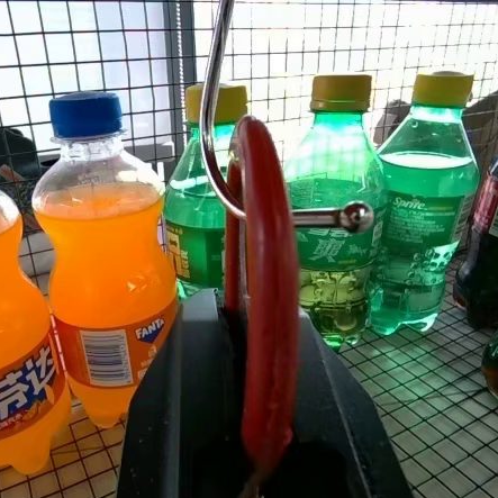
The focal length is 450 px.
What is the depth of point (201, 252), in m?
0.259
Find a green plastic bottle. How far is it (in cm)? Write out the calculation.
Position in the image: (429, 162)
Endpoints: (420, 329), (433, 74)
Apparent size = √((433 - 420)² + (329 - 74)²) = 255 px
Actual size ≈ 16.9 cm
Depth = focal length · actual size / apparent size = 450 · 16.9 / 255 = 29.8 cm
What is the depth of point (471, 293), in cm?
32.0
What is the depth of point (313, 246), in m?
0.257
